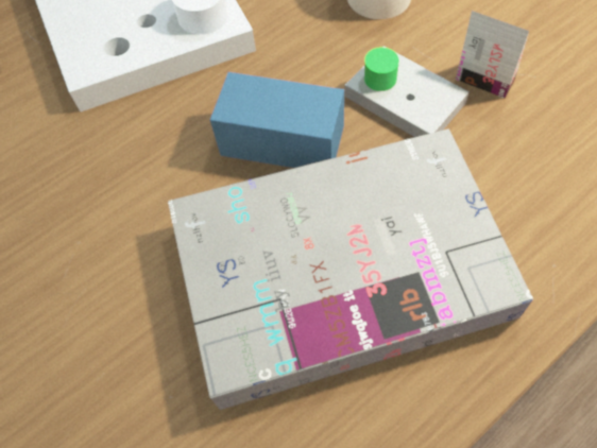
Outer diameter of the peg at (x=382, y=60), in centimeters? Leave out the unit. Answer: 3
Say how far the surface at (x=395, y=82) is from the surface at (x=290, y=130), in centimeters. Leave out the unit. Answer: 12
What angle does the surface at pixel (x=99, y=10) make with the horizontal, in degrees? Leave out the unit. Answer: 0
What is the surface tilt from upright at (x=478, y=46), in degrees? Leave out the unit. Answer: 0
